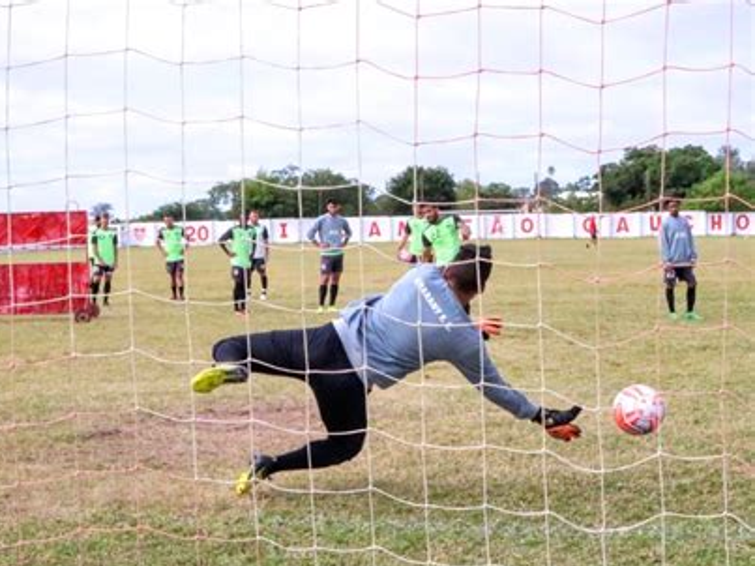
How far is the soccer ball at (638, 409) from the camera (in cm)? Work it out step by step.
Edges: (611, 408), (665, 408)
True size ≈ 24.4 cm
Size in the image = 665 - 611 = 54 px
Focal length ≈ 1070 px
Depth = focal length × true size / size in the image = 1070 × 24.4 / 54 = 483.5 cm
